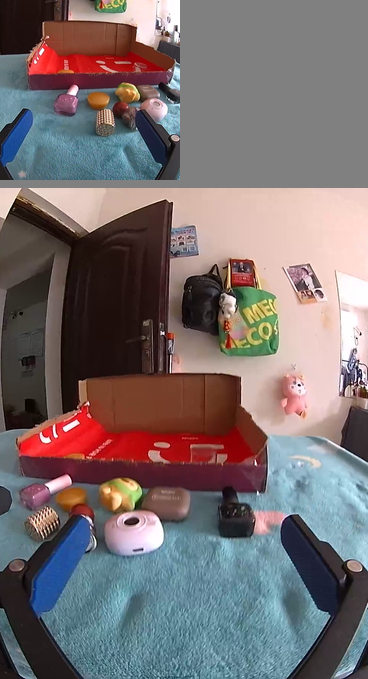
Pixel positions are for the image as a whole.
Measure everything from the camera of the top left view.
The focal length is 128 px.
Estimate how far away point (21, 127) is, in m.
0.08
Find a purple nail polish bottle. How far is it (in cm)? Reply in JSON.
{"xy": [66, 103], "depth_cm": 19.0}
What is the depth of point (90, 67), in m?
0.37
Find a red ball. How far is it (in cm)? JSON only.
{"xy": [120, 107], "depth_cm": 18.2}
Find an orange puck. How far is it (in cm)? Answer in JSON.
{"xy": [98, 100], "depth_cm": 20.5}
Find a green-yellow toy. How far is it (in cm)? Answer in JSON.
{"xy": [127, 92], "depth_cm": 20.9}
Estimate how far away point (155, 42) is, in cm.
137.6
